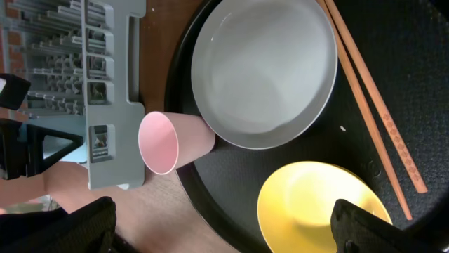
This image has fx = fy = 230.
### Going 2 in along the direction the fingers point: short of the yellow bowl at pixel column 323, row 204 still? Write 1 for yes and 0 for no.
1

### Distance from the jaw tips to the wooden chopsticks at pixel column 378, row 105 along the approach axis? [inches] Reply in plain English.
For the fingertips to be even with the wooden chopsticks at pixel column 378, row 105, the arm must advance 4.9 in.

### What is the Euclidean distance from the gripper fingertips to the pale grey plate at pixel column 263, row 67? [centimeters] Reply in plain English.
Measured from the fingertips, the pale grey plate at pixel column 263, row 67 is 21.5 cm away.

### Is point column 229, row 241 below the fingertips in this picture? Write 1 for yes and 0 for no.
1.

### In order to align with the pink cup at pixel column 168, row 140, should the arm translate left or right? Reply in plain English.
To center on the pink cup at pixel column 168, row 140, the arm must translate left.

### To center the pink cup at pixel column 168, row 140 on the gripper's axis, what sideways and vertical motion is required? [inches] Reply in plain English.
To line the gripper up with the pink cup at pixel column 168, row 140 in its own frame, it should move 3.0 in left and 3.2 in down.

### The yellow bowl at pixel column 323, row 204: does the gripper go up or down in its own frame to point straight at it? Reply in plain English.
In the gripper's frame, the vertical direction toward the yellow bowl at pixel column 323, row 204 is down.

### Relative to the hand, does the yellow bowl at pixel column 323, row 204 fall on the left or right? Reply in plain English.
To line up with the yellow bowl at pixel column 323, row 204, the gripper must shift right.

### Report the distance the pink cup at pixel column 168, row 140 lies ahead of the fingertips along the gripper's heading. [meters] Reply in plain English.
The pink cup at pixel column 168, row 140 lies ahead of the gripper tips, along the gripper axis, by 0.212 m.

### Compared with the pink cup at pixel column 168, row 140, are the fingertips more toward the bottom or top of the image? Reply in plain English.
The fingertips are nearer the bottom of the image than the pink cup at pixel column 168, row 140.

